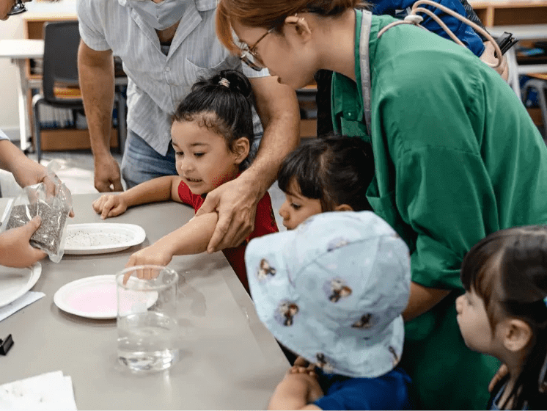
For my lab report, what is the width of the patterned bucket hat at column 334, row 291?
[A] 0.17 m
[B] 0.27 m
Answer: [B]
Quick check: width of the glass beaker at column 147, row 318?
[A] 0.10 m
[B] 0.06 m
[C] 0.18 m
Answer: [A]
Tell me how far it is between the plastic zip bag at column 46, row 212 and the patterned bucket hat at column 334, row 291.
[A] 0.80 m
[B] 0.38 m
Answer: [A]
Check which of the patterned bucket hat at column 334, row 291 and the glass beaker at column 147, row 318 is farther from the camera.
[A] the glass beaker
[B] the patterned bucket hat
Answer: [A]
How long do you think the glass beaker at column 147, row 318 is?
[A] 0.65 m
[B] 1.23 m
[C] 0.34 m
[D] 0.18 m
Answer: [D]
